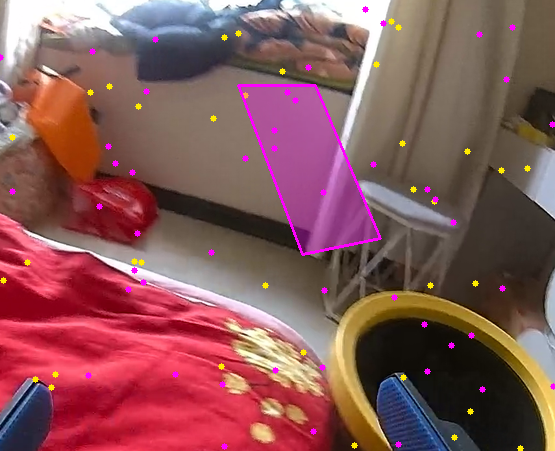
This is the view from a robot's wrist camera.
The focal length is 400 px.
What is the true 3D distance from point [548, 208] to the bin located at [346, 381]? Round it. I get 82cm.
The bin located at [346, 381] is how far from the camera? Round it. Its depth is about 28cm.
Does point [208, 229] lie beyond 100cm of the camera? Yes
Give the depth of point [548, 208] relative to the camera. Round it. Around 81cm.
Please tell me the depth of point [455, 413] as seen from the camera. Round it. 43cm.
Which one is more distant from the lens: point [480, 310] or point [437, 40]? Point [480, 310] is further.
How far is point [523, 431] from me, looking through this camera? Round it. I'd estimate 33cm.
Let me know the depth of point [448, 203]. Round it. Roughly 126cm.
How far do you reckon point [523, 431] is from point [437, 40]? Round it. Around 117cm.
